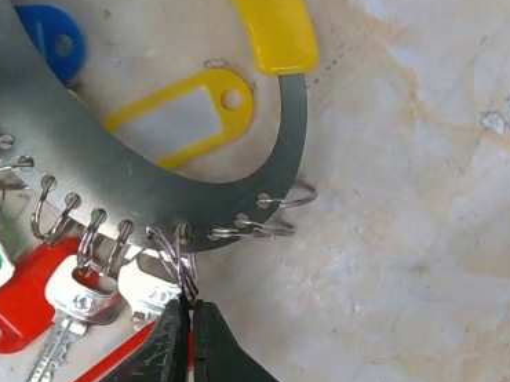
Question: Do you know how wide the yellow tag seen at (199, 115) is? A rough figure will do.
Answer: approximately 22mm

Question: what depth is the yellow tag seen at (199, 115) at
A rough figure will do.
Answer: approximately 163mm

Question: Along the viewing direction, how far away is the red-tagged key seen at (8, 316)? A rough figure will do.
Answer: approximately 173mm

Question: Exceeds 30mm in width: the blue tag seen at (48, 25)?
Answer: no

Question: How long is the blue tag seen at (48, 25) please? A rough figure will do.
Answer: approximately 21mm

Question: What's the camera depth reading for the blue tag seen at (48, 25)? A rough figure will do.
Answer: approximately 155mm

